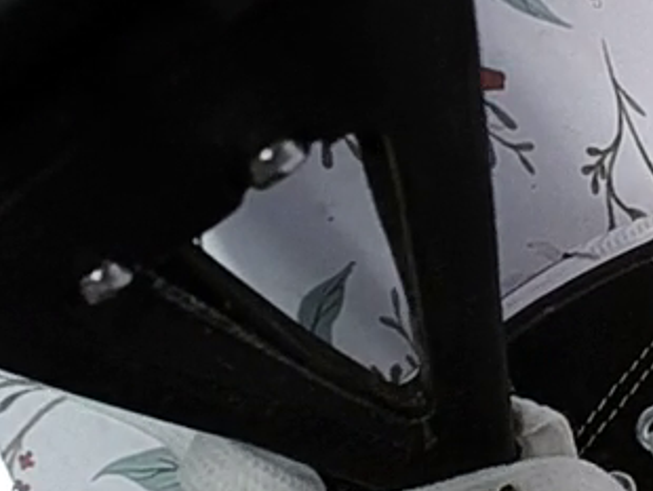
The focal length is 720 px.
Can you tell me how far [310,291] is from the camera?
0.167 meters

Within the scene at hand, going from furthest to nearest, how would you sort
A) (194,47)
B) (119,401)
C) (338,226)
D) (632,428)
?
(338,226), (632,428), (119,401), (194,47)

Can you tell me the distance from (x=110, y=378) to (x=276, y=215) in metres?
0.101

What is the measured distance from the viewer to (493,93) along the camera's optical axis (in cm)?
18.4

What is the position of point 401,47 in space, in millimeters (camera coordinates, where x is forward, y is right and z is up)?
(60, 7, 17)

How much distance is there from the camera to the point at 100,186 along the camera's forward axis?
61 millimetres

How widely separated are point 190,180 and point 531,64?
0.149m

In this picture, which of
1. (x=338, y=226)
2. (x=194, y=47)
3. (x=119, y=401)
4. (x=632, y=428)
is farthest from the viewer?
(x=338, y=226)

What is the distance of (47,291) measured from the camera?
6.6cm

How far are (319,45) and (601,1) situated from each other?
0.169m

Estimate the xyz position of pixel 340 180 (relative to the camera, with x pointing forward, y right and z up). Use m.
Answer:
(0.175, 0.003, 0.016)

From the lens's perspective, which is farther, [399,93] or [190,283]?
[190,283]

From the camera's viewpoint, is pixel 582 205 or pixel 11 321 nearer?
pixel 11 321

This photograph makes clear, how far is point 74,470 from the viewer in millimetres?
152

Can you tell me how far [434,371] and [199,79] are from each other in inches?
1.87

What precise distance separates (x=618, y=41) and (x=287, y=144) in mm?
164

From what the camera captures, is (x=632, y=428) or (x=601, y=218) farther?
(x=601, y=218)

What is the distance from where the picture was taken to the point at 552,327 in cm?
14.0

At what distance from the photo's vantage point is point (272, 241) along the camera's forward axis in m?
0.170

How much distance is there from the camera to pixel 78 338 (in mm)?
70

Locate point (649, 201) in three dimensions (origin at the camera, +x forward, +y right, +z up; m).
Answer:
(0.178, 0.086, 0.010)

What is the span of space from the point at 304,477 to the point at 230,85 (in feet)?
0.201

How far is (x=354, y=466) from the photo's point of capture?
9.3 cm
